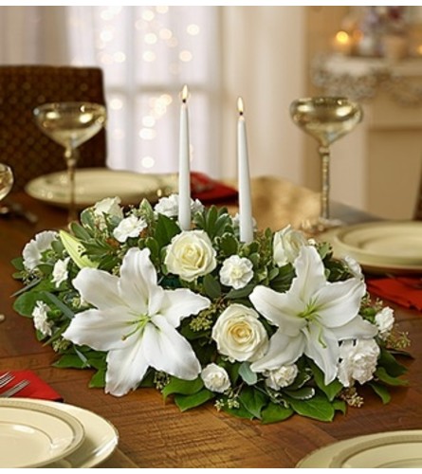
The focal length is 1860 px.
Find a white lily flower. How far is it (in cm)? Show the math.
Location: (135, 322)
Edge pixels: (85, 267), (188, 379)
Apparent size = √((188 - 85)² + (379 - 267)²) = 152 px
True size ≈ 18.8 cm
Depth = focal length × true size / apparent size = 1860 × 18.8 / 152 = 230.1 cm
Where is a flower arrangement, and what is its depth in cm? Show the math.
Location: (210, 311)
Edge pixels: (16, 268), (403, 354)
Apparent size = √((403 - 16)² + (354 - 268)²) = 396 px
True size ≈ 49.2 cm
Depth = focal length × true size / apparent size = 1860 × 49.2 / 396 = 231.1 cm
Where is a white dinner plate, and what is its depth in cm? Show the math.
Location: (100, 187)
Edge pixels: (25, 189), (176, 185)
Apparent size = √((176 - 25)² + (189 - 185)²) = 151 px
True size ≈ 29.0 cm
Depth = focal length × true size / apparent size = 1860 × 29.0 / 151 = 357.2 cm
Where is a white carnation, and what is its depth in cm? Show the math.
Location: (173, 206)
Edge pixels: (155, 206), (203, 206)
Apparent size = 203 - 155 = 48 px
True size ≈ 6.3 cm
Depth = focal length × true size / apparent size = 1860 × 6.3 / 48 = 244.1 cm
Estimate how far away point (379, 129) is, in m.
5.240
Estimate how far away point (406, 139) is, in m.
5.298
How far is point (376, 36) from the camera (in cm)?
535.2
